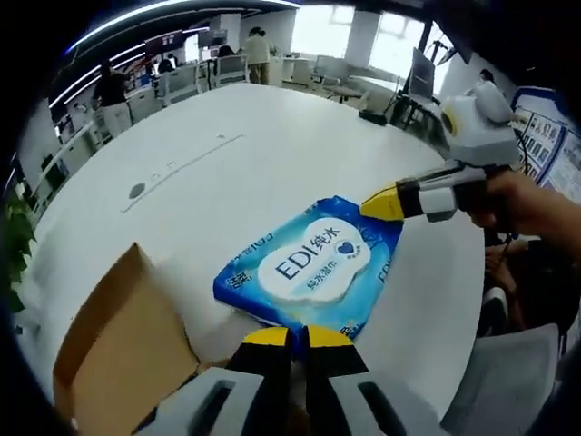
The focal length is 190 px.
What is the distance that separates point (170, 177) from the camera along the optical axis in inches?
10.87

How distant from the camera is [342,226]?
188 mm

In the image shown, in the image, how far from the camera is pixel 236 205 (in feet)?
0.816

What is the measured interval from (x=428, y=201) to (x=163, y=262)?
0.289m

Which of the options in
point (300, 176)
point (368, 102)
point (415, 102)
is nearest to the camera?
point (300, 176)

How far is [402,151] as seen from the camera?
0.408m

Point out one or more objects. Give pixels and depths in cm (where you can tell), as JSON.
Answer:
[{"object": "shoe box", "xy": [119, 336]}, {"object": "tabletop", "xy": [272, 163], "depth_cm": 30.8}, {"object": "wipes pack", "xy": [313, 268], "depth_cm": 15.6}]

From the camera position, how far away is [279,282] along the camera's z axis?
0.473 feet

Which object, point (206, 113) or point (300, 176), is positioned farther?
point (206, 113)

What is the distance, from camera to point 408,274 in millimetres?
213

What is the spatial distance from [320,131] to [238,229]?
32.3cm

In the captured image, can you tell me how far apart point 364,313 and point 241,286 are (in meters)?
0.099

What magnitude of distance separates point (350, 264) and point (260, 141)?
31.7 centimetres

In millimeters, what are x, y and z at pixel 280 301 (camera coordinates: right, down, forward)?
(-14, 48, 136)

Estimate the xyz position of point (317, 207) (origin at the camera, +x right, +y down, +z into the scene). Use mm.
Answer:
(19, -32, 207)

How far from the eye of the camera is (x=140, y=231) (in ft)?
0.691

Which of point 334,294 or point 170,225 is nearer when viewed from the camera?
point 334,294

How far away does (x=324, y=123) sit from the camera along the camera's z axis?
43.4 centimetres
